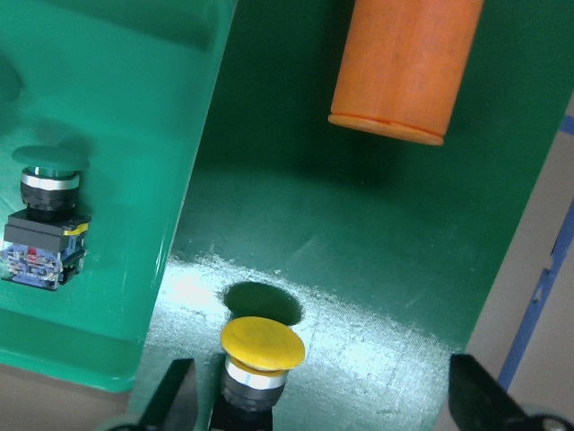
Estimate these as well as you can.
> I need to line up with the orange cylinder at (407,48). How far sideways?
27 millimetres to the right
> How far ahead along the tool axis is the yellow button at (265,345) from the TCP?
21 millimetres
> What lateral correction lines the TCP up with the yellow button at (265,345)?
22 millimetres to the left
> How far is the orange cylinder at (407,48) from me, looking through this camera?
136 millimetres
